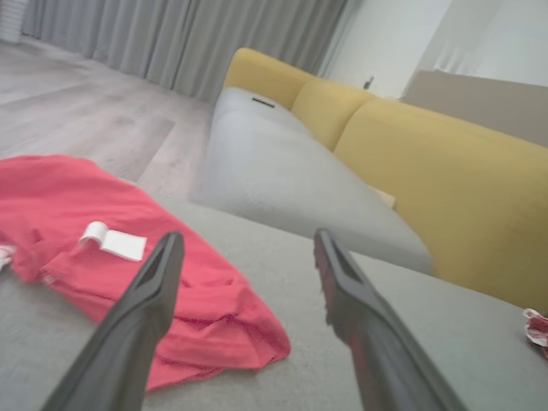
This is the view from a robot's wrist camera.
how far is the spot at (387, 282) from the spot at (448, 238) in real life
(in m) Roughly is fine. Estimated: 0.5 m.
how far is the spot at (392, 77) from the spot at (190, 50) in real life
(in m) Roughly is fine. Estimated: 2.3 m.
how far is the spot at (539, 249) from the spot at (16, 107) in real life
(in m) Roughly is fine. Estimated: 2.0 m.
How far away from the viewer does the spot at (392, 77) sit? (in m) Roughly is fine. The depth is 2.2 m.
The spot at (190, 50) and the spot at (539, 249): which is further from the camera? Farther: the spot at (190, 50)
